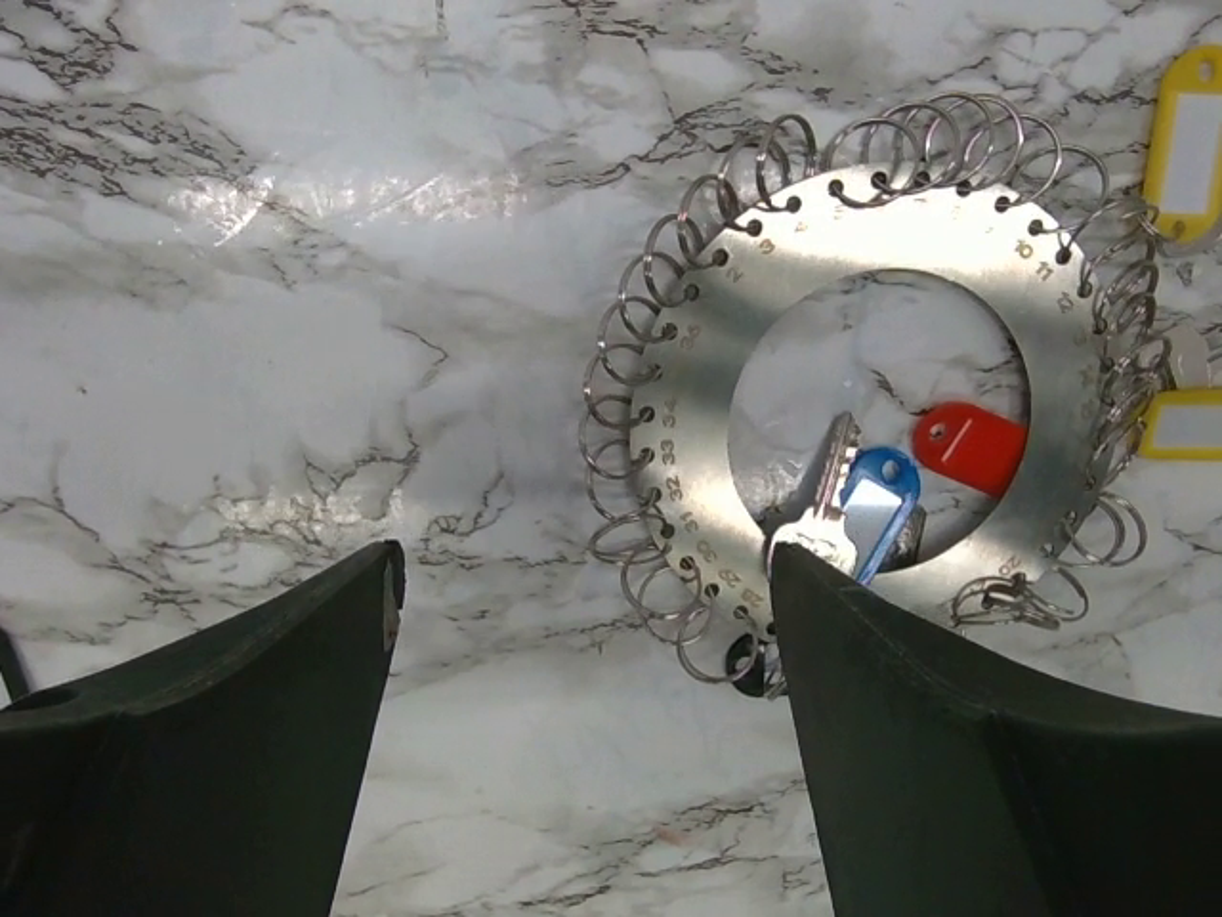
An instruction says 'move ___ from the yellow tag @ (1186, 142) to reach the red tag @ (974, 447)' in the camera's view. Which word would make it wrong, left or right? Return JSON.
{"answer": "right"}
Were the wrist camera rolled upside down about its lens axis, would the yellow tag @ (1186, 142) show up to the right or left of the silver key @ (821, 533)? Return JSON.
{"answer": "left"}
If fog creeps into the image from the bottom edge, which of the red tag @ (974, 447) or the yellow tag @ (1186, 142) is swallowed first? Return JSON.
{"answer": "the red tag"}
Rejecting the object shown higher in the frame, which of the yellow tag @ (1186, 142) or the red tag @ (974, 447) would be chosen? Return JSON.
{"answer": "the red tag"}
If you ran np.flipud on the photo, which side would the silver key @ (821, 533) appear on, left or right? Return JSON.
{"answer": "right"}
